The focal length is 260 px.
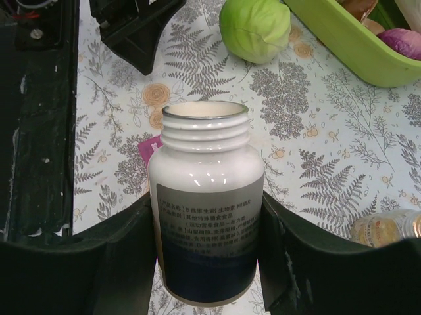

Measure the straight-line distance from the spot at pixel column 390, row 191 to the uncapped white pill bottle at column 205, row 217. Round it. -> About 13 inches.
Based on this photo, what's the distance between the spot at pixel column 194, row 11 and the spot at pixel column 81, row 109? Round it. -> About 10 inches.
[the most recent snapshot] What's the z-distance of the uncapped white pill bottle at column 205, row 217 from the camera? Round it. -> About 4 inches.
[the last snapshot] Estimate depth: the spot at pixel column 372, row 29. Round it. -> About 14 inches.
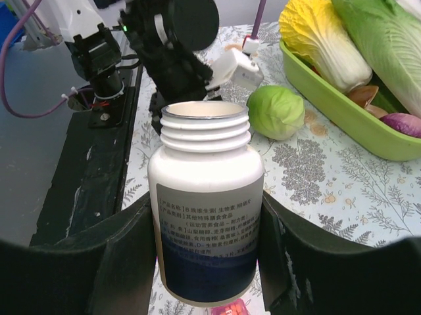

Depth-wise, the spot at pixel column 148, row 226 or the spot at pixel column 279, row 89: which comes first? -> The spot at pixel column 148, row 226.
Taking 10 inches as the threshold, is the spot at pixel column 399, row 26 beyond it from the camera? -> Yes.
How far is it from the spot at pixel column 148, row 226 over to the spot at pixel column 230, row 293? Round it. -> About 2 inches.
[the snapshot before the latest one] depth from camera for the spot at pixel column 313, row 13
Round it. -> About 15 inches.
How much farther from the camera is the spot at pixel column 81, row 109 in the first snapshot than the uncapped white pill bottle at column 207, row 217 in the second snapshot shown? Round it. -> 10 inches.
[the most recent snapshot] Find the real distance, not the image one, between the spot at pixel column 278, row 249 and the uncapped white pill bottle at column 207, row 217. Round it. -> About 1 inch.
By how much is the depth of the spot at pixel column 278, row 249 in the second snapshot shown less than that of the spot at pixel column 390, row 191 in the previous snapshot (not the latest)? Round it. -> 9 inches.
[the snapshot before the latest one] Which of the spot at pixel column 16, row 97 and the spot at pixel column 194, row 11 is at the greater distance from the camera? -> The spot at pixel column 194, row 11.
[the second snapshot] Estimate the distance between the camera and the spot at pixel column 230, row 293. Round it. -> About 4 inches.
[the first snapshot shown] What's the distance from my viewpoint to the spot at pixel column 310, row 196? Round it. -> About 13 inches.
